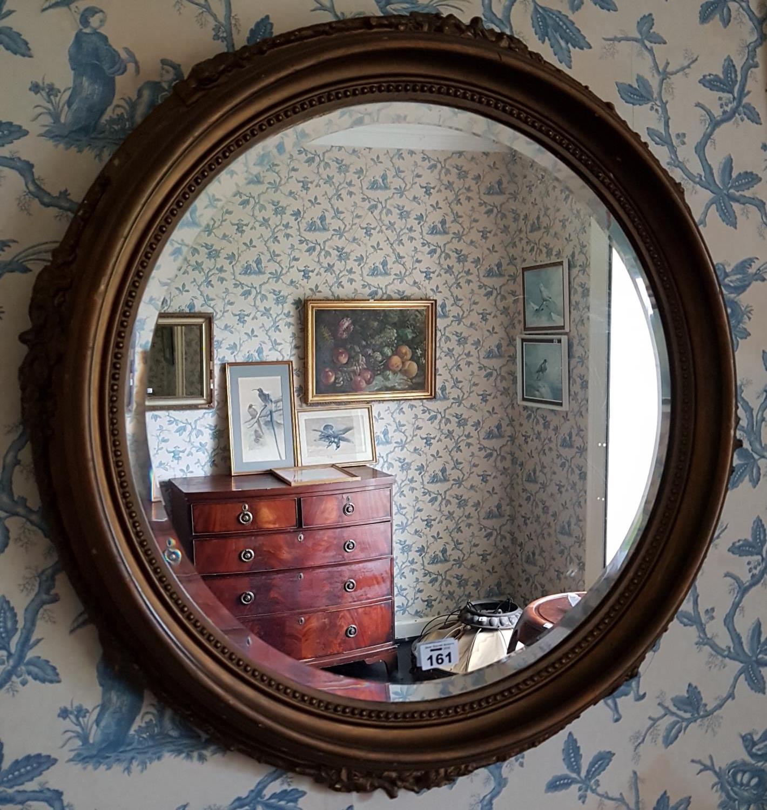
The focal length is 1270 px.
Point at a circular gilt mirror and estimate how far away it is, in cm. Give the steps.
Position in the image: (380, 400)
Edges: (380, 20), (385, 785)
Size in pixels = sqrt((385 - 380)**2 + (785 - 20)**2) = 765 px
Physical size ~ 68.5 cm
Depth = focal length * physical size / size in pixels = 1270 * 68.5 / 765 = 113.7 cm
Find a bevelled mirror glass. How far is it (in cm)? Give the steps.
Position in the image: (418, 377)
Edges: (398, 697), (410, 106)
Size in pixels = sqrt((410 - 398)**2 + (697 - 106)**2) = 591 px
Physical size ~ 53.4 cm
Depth = focal length * physical size / size in pixels = 1270 * 53.4 / 591 = 114.8 cm
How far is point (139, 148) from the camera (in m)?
1.057
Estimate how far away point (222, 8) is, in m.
1.108
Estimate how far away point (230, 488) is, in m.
1.086
